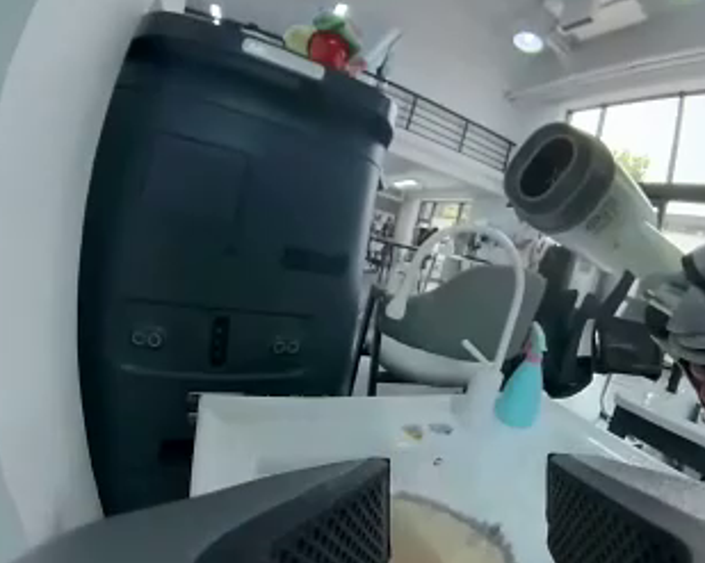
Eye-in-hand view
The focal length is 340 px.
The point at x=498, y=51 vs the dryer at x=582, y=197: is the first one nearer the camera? no
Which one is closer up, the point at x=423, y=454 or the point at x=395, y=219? the point at x=423, y=454
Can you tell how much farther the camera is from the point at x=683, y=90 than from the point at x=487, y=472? 2.90 m
